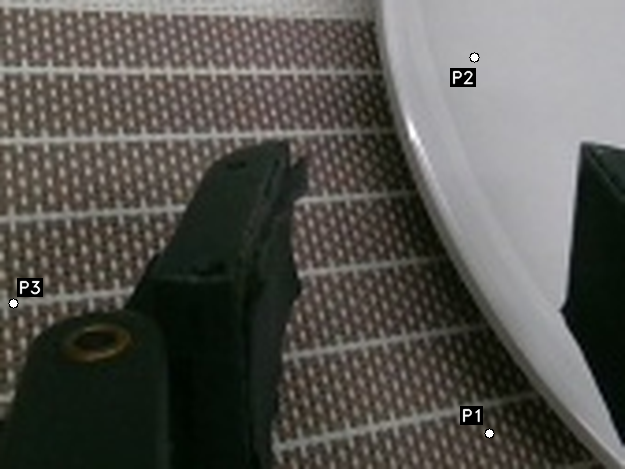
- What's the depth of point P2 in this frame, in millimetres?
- 157 mm.
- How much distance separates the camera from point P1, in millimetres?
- Somewhere near 133 mm.
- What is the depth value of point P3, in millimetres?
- Approximately 117 mm.
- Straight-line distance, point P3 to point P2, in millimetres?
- ~95 mm
